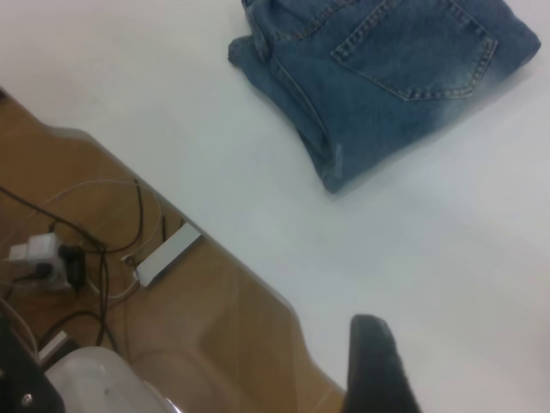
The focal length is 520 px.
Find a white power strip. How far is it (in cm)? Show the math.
Location: (167, 255)
Endpoints: (159, 246), (175, 264)
Size in pixels = sqrt((175 - 159)^2 + (264 - 246)^2) = 24 px
Actual size ≈ 7.3 cm
Depth = focal length * actual size / size in pixels = 520 * 7.3 / 24 = 158.2 cm
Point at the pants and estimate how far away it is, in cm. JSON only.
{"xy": [386, 77], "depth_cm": 50.1}
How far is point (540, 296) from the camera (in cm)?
42.6
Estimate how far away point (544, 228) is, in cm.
45.6
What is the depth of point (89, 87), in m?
0.627
